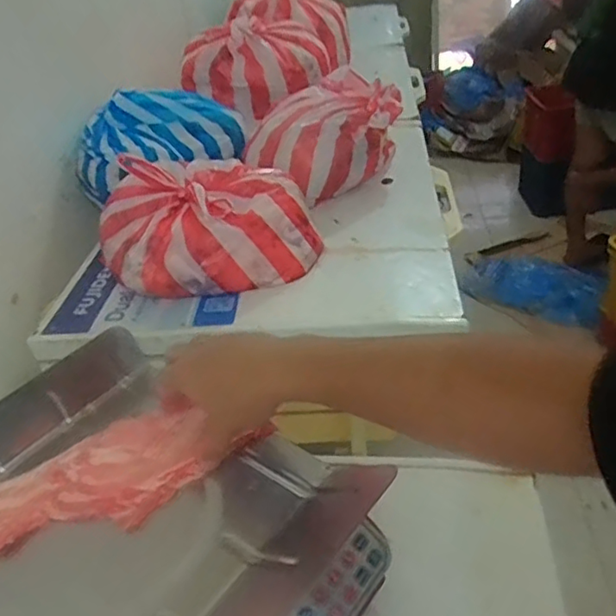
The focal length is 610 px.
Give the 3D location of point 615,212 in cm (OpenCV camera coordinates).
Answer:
(131.7, -40.8, 259.3)

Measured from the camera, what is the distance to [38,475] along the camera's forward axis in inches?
20.61

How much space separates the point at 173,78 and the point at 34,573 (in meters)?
1.72

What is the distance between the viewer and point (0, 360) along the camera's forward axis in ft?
3.12

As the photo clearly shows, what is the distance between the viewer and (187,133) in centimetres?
119.9

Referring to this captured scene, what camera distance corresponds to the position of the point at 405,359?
41.6 cm

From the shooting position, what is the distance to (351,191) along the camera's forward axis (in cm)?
116.2

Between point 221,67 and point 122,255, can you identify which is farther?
point 221,67

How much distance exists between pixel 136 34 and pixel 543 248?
175.8 cm

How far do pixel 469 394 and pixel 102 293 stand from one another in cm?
75.7

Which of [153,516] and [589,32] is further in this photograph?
[589,32]

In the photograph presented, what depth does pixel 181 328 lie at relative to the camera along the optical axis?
895mm

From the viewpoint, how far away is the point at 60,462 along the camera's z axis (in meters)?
0.54

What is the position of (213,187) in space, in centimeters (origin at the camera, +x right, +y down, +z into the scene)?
(-14.6, -18.6, 93.4)

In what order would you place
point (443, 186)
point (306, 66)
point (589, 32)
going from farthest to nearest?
point (589, 32) > point (306, 66) > point (443, 186)

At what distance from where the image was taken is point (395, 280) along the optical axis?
0.94m

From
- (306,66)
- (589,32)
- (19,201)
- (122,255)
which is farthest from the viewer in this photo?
(589,32)

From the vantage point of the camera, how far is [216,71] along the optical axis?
1.52 m

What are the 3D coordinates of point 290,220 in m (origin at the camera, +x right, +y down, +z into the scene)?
(-0.028, -0.136, 0.944)

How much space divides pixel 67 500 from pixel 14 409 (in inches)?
4.25

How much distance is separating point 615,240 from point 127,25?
1581mm

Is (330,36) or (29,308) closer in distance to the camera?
(29,308)

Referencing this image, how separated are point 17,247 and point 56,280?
89 millimetres
